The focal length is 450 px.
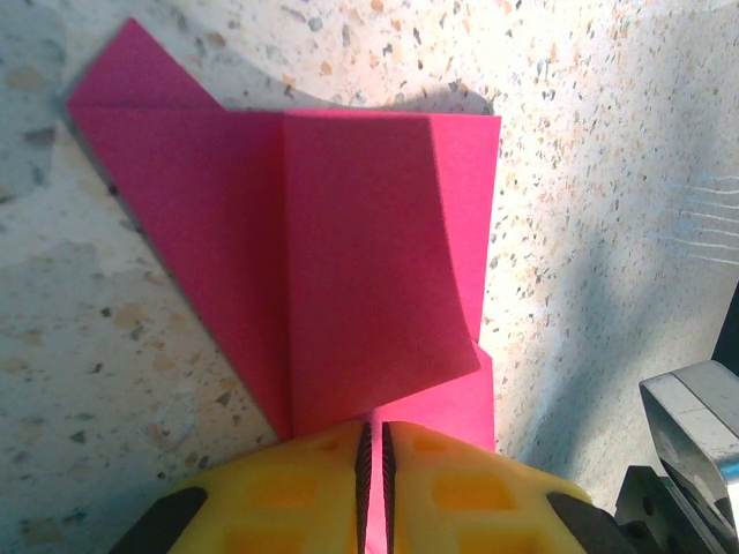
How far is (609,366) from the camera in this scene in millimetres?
221

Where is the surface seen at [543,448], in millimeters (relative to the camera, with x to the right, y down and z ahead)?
(71, 70, 182)

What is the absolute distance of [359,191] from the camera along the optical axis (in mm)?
72

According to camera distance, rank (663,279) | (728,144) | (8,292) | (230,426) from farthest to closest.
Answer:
(728,144)
(663,279)
(230,426)
(8,292)

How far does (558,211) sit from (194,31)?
113 mm

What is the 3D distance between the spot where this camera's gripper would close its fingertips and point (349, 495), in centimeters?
3.1

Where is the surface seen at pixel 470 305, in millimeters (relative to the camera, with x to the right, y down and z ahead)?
(25, 7, 110)

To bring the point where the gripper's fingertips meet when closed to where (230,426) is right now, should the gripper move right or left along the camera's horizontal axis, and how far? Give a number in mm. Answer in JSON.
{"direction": "left", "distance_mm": 23}

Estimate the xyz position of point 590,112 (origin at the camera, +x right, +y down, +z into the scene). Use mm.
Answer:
(66, -49, 132)

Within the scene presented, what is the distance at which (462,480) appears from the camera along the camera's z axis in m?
0.068

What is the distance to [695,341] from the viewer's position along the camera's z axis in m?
0.407

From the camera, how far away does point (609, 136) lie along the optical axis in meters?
0.147

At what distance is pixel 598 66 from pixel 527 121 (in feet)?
0.133

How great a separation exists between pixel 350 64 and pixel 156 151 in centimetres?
3.3

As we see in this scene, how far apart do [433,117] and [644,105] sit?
4.84 inches

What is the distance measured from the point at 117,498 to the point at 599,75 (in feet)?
0.499

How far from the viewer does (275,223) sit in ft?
0.212

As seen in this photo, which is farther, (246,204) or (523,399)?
(523,399)

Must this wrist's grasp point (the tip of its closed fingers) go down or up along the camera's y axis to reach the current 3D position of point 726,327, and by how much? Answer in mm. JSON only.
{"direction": "down", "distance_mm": 30}

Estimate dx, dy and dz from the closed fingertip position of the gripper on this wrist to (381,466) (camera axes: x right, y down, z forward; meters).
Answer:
(0.001, 0.006, 0.003)

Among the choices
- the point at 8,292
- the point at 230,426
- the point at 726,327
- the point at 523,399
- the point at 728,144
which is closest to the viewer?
the point at 8,292

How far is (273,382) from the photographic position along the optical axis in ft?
0.239

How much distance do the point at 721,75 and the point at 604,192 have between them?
138 mm

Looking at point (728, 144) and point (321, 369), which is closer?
point (321, 369)

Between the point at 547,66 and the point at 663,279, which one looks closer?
the point at 547,66

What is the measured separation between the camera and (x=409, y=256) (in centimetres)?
8.3

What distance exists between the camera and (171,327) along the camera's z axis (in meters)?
0.060
